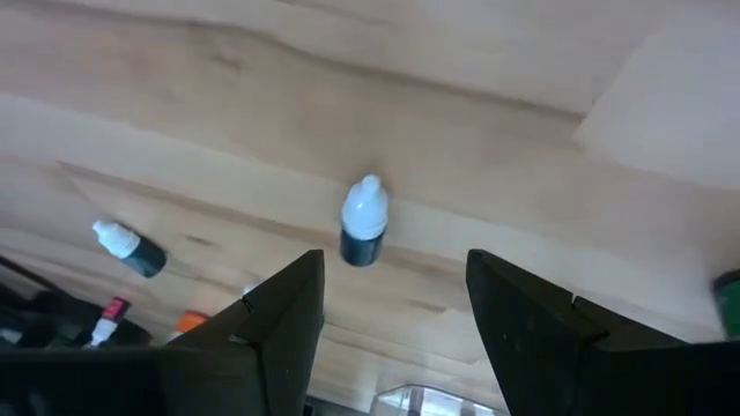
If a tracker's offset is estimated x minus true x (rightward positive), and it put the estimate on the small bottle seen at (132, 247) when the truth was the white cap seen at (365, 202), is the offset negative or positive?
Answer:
negative
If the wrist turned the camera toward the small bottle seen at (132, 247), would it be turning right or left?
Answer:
left
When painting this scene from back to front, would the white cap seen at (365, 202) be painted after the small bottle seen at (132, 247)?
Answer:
yes
